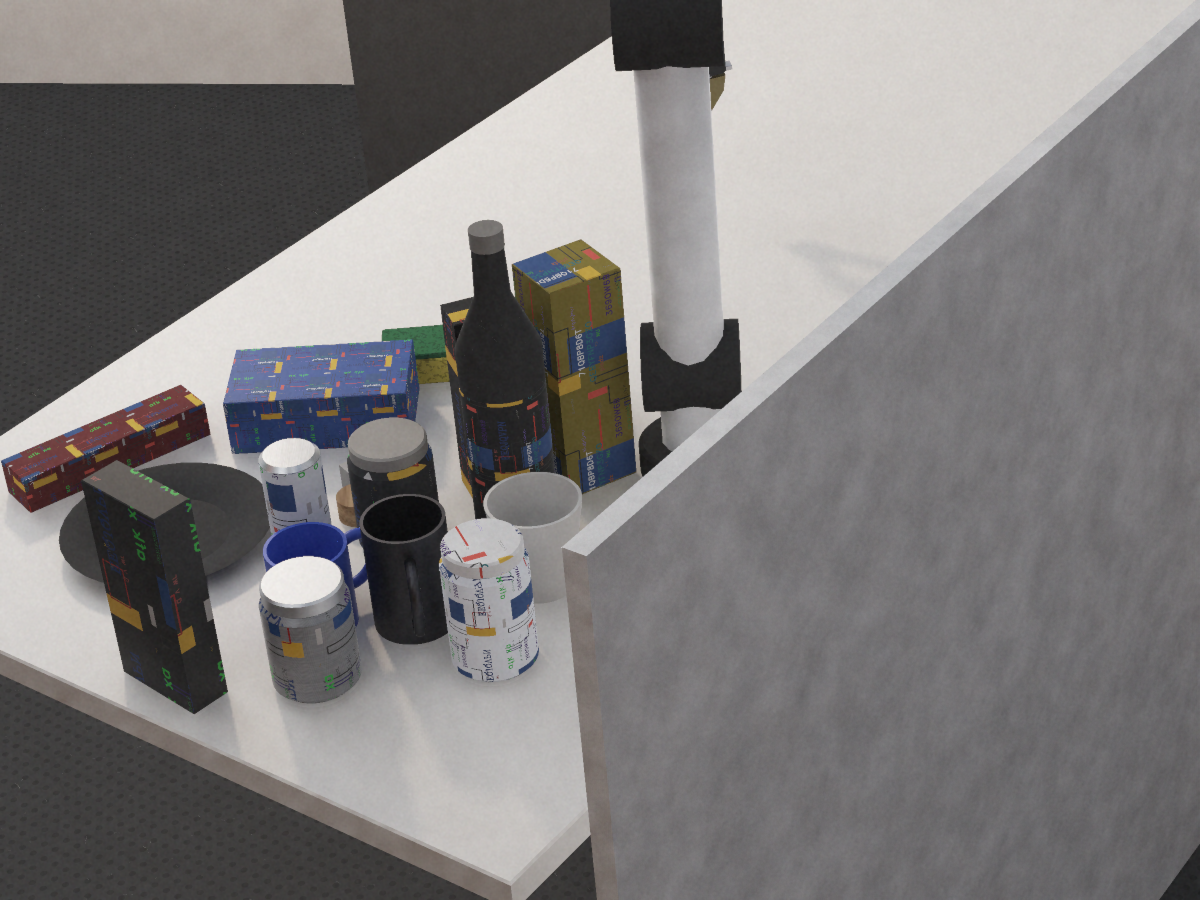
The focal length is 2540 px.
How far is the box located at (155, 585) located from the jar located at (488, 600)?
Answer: 27 centimetres
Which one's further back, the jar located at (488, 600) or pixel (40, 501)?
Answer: Pixel (40, 501)
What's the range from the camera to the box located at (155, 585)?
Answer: 204 centimetres
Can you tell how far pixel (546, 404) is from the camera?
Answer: 222 centimetres
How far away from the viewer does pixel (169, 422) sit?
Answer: 242 centimetres
